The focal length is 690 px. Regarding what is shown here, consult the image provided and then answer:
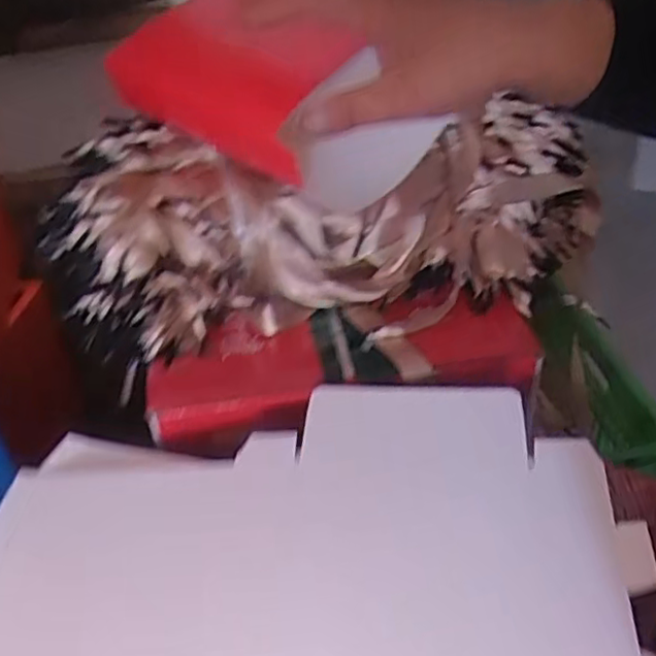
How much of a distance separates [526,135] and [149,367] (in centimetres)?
35.1

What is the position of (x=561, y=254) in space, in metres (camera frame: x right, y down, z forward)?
(0.195, -0.062, 0.579)

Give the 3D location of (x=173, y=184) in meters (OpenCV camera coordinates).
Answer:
(-0.112, -0.105, 0.504)

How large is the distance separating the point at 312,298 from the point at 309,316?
1.4 centimetres

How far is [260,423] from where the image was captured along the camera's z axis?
46.3 centimetres

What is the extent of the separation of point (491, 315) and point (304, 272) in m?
0.140

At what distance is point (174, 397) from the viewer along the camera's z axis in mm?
453

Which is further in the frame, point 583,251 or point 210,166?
point 583,251

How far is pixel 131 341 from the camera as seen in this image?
19.36 inches

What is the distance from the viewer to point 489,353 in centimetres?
47.7

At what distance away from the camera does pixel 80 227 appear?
19.19 inches

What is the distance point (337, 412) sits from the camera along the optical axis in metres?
0.420

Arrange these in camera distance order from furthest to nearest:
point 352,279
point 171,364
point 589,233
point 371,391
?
point 589,233 → point 352,279 → point 171,364 → point 371,391

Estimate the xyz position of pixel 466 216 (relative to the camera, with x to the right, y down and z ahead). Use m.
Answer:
(0.108, -0.087, 0.540)

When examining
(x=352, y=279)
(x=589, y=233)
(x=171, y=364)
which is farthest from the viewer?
(x=589, y=233)

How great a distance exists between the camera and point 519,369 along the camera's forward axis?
471 mm

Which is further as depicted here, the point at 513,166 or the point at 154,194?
the point at 513,166

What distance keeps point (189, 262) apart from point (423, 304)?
0.585 feet

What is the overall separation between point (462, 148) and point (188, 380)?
11.21 inches

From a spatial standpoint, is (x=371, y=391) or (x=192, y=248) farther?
(x=192, y=248)

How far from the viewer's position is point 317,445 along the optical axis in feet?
1.355

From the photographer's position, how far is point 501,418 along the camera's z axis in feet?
1.347

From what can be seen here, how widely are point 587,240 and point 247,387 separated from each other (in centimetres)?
32.6
